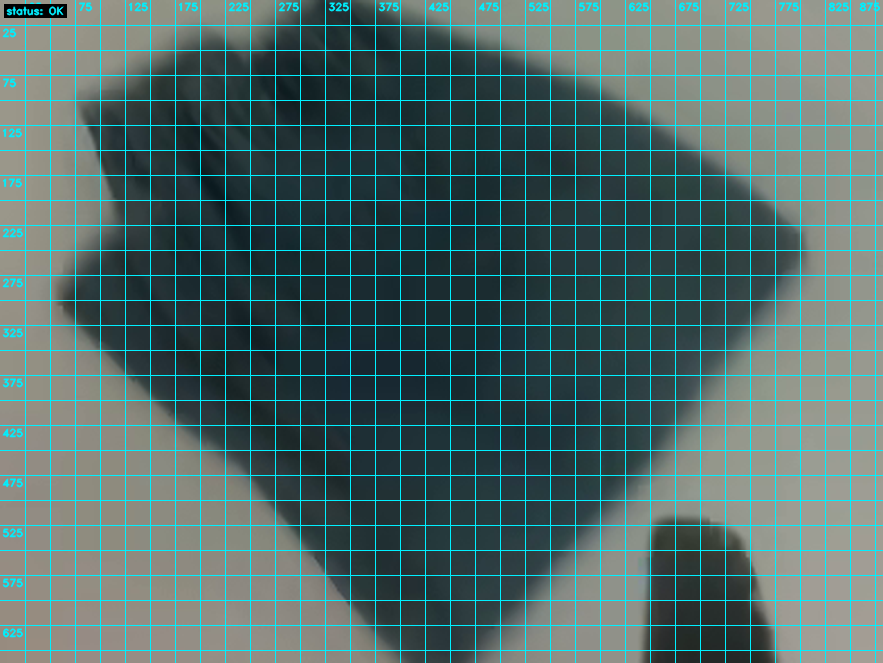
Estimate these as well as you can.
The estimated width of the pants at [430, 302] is 29.3 cm.
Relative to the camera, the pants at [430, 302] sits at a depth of 61.9 cm.
